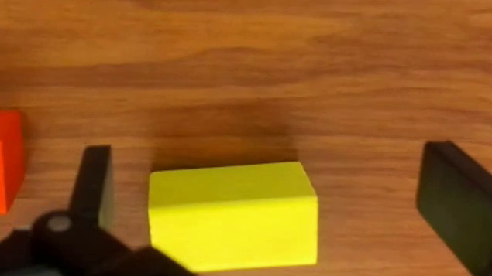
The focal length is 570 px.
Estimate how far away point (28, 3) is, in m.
0.206
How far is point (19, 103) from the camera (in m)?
0.219
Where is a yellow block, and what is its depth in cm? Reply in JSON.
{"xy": [232, 213], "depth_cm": 19.9}
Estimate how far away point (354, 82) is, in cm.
21.6
